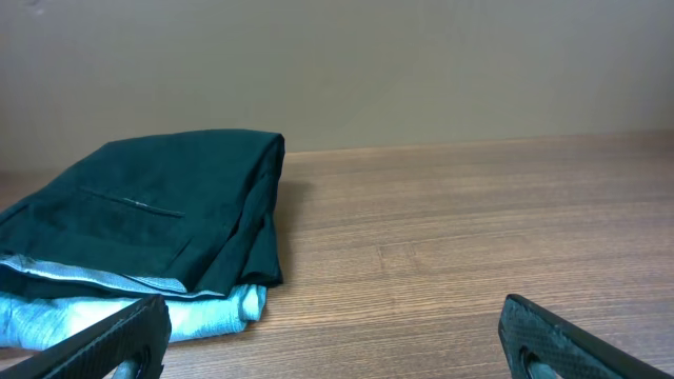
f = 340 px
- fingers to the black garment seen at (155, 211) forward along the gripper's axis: 250 mm
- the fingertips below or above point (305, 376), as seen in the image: above
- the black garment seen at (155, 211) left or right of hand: left
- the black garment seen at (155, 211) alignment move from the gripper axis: left by 198 mm; down by 110 mm
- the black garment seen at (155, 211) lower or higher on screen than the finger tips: higher
